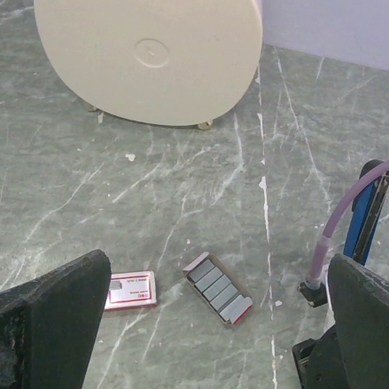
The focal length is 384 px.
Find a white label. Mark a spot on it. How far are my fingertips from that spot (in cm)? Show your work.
Where the fingertips would meet: at (217, 260), depth ≈ 14.9 cm
White label: at (131, 291), depth ≈ 40.1 cm
Ahead = object depth - fingertip depth = 40.1 - 14.9 = 25.2 cm
Right of the fingertips ≈ -10.0 cm
Down from the fingertips ≈ 6.2 cm
Distance = sqrt(ahead^2 + right^2 + down^2) = sqrt(25.2^2 + (-10.0)^2 + 6.2^2) = 27.8 cm
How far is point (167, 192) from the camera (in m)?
0.483
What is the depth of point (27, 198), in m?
0.435
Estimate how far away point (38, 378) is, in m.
0.095
